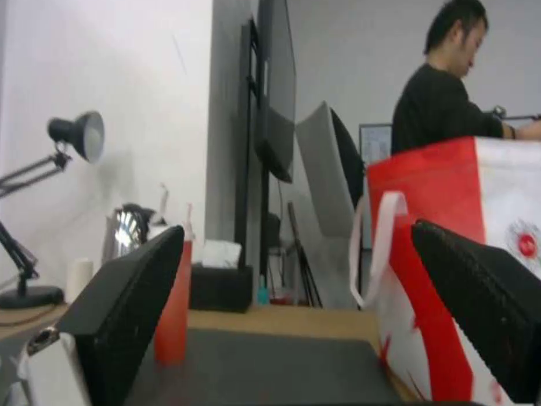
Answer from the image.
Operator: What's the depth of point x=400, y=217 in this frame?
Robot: That's 38.2 cm.
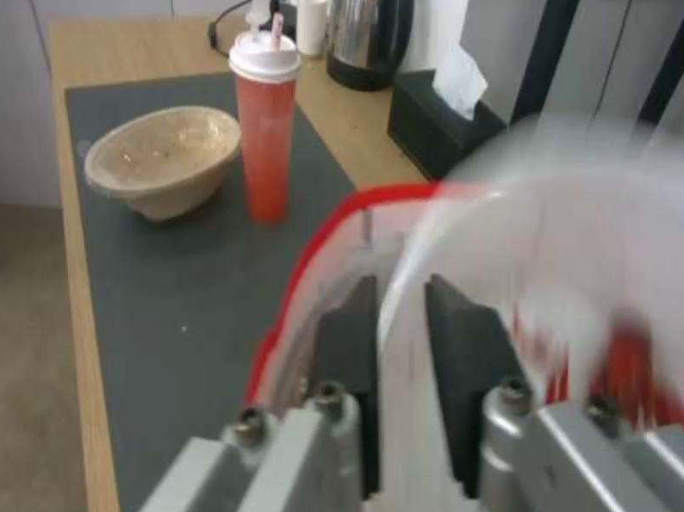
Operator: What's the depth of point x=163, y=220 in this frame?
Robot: That's 61.7 cm.
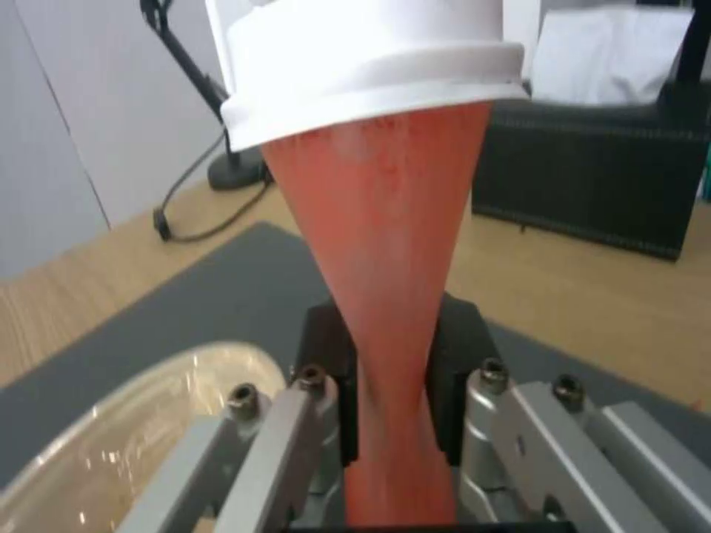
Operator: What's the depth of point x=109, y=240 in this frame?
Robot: That's 58.1 cm.
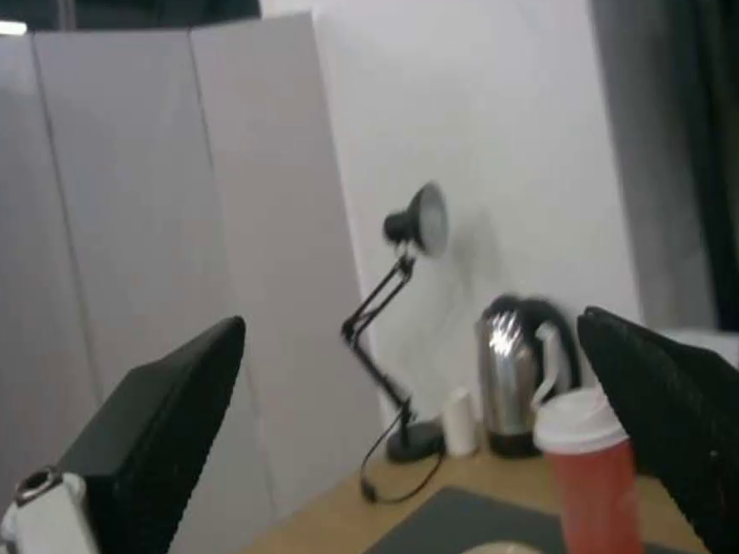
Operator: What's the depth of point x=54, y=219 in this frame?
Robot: That's 111.7 cm.
